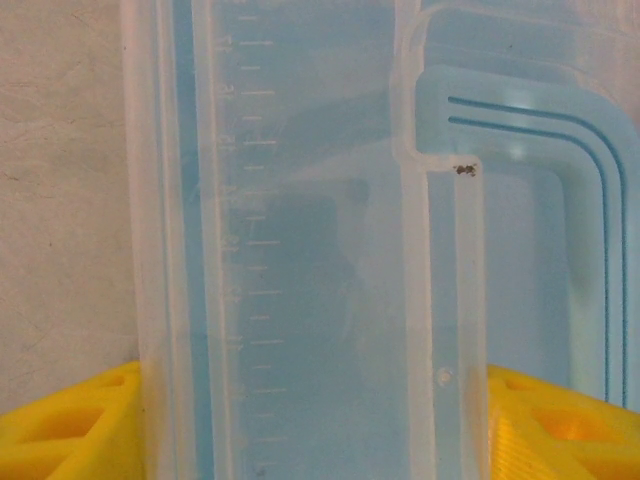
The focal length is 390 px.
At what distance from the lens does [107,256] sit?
184 millimetres

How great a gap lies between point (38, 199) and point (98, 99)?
0.176ft

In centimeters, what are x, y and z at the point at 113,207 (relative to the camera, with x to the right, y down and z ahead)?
(-9.5, -1.6, 18.4)

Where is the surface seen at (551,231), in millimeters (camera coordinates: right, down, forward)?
(191, -8, 313)

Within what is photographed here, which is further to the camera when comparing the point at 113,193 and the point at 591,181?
the point at 591,181

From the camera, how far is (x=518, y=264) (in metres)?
0.309

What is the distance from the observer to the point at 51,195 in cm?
17.8

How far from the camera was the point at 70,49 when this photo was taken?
0.179 meters

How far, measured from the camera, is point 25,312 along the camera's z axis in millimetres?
175

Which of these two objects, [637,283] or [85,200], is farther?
[637,283]

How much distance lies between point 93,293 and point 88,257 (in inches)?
0.67

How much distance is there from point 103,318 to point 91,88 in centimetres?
10.8

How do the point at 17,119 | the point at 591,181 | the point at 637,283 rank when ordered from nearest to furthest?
the point at 17,119 < the point at 637,283 < the point at 591,181

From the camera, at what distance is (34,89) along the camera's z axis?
0.175m

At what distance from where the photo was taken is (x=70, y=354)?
0.181 meters

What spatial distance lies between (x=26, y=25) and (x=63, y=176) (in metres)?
0.068

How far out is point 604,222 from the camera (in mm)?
295
